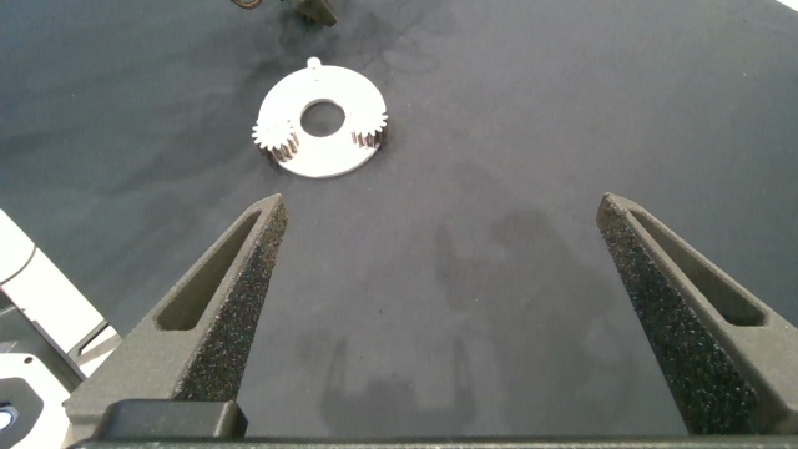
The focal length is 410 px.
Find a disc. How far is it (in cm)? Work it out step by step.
Location: (322, 121)
Edges: (280, 164), (366, 78)
Apparent size = sqrt((366 - 280)^2 + (164 - 78)^2) = 122 px
True size ≈ 13.8 cm
Distance from the camera = focal length * true size / apparent size = 410 * 13.8 / 122 = 46.4 cm
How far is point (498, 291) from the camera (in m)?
0.386
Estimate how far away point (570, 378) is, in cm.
36.0
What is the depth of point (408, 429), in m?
0.346
